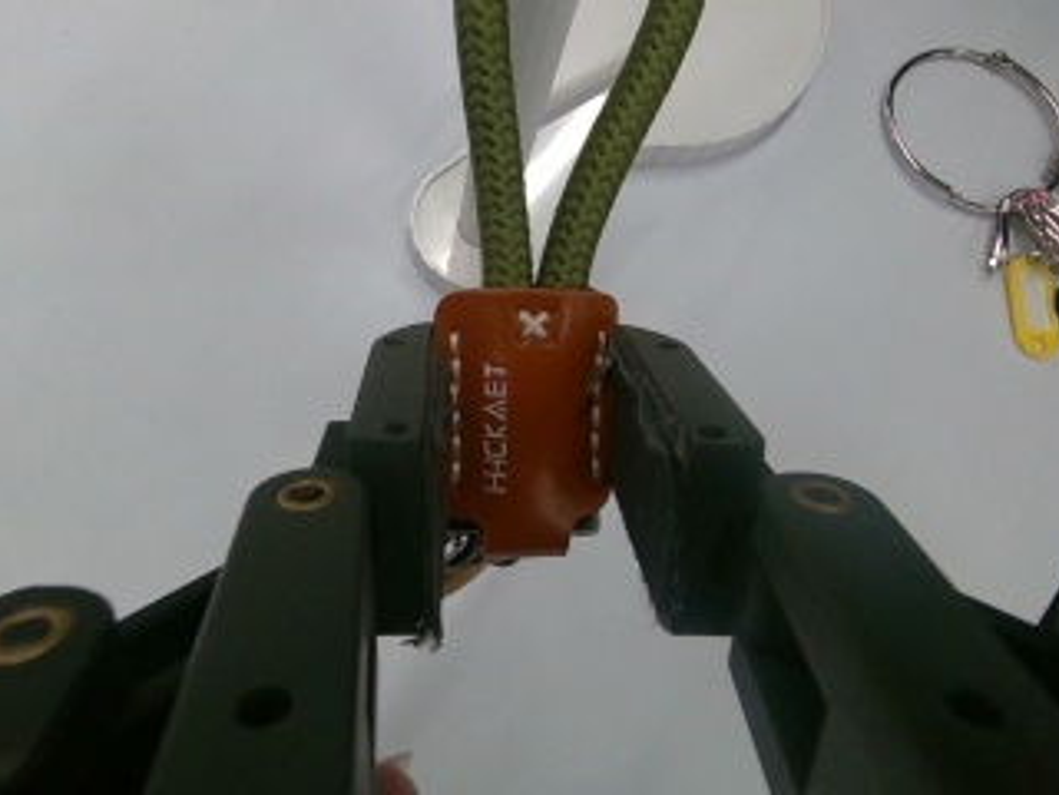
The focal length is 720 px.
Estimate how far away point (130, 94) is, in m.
0.294
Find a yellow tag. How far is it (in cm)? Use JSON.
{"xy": [1037, 332], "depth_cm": 31.2}
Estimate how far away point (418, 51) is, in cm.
31.1
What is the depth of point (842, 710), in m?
0.056
